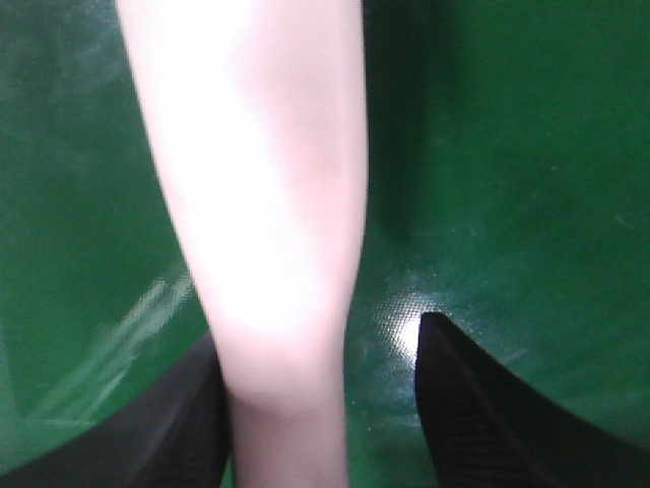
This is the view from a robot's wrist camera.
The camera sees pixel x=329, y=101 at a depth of 8.3 centimeters.
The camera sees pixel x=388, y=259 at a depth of 16.1 centimeters.
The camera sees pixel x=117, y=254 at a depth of 16.7 centimeters.
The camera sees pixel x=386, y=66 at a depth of 13.7 centimeters.
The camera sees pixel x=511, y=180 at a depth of 14.7 centimeters.
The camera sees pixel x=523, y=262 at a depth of 15.7 centimeters.
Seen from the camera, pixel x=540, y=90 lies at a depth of 13.7 centimeters.
